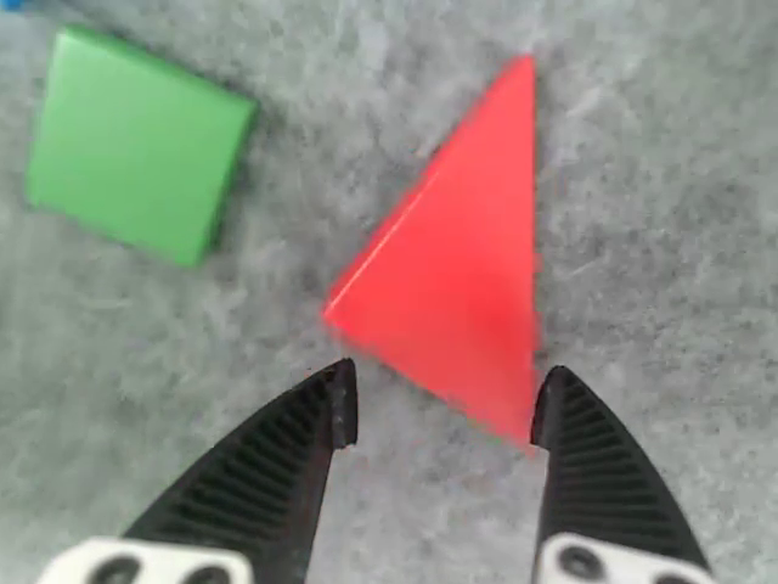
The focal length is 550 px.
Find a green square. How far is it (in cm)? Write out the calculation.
Location: (134, 146)
Opposite edges: (98, 230), (165, 64)
Apparent size = sqrt((165 - 98)^2 + (230 - 64)^2) = 179 px
True size: about 3.7 cm
Distance from the camera = focal length * true size / apparent size = 550 * 3.7 / 179 = 11.4 cm
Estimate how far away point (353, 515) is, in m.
0.165
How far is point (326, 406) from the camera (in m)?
0.112
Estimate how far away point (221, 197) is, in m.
0.117
